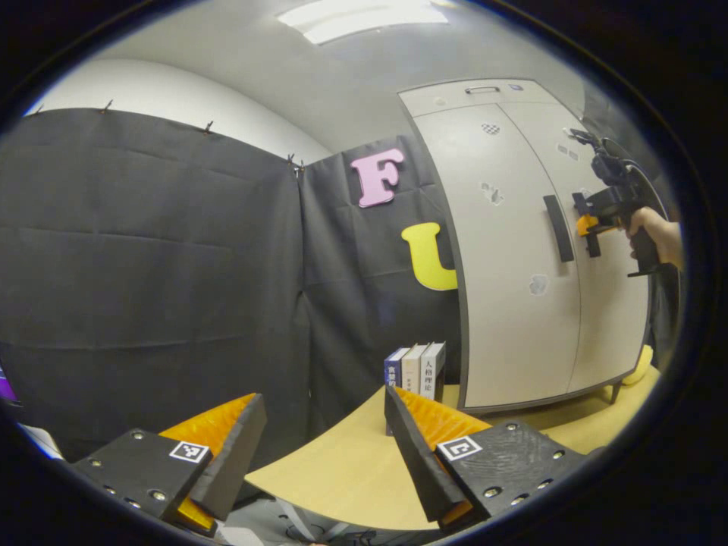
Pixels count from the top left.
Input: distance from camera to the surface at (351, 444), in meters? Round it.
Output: 0.54 meters
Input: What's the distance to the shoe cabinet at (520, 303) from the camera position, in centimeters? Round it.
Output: 43 centimeters
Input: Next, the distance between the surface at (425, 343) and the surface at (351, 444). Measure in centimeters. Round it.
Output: 58 centimeters
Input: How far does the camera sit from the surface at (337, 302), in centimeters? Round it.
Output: 112 centimeters
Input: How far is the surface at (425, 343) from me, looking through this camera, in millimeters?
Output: 995 millimeters
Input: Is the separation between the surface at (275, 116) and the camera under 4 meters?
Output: Yes
